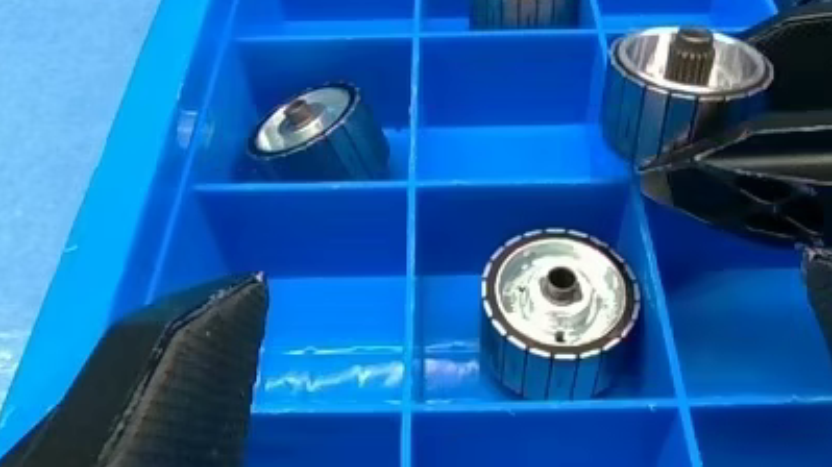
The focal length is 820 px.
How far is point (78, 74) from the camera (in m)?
0.284
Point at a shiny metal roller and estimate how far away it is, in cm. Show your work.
Location: (676, 82)
Endpoints: (601, 113), (752, 48)
Size in pixels = sqrt((752 - 601)^2 + (113 - 48)^2) = 164 px
True size: about 3.7 cm
Distance from the camera = focal length * true size / size in pixels = 820 * 3.7 / 164 = 18.5 cm
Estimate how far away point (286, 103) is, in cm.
23.0
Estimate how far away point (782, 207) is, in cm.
16.1
